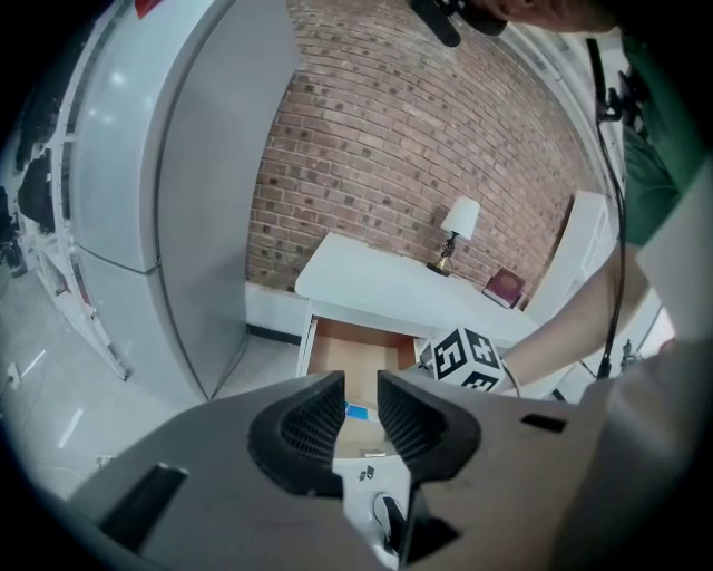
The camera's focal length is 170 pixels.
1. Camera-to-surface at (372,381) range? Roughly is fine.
approx. 17 inches
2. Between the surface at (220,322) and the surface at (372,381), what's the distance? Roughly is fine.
approx. 26 inches
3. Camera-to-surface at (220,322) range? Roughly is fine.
approx. 24 inches
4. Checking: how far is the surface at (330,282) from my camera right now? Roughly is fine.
approx. 13 inches
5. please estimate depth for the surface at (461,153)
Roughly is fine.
approx. 25 inches
